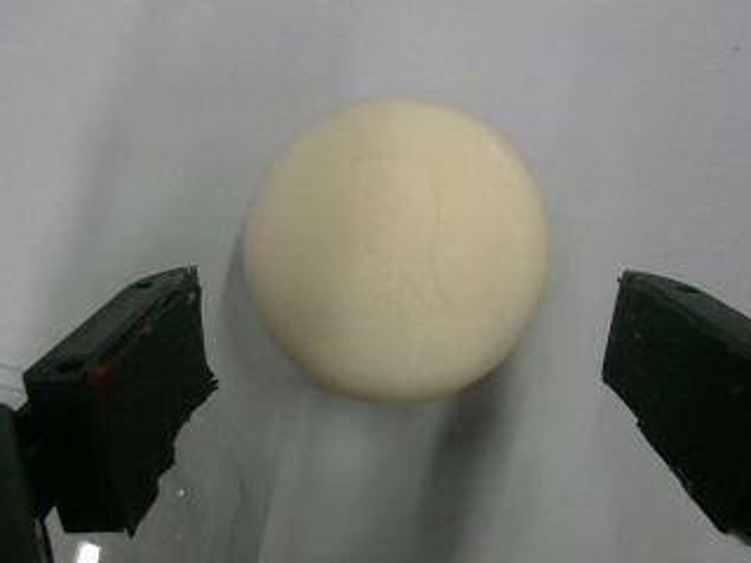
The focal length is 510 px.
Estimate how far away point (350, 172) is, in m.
0.10
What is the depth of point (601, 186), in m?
0.14
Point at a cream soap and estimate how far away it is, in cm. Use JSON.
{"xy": [395, 247], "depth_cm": 10.2}
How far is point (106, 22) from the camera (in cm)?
14.8
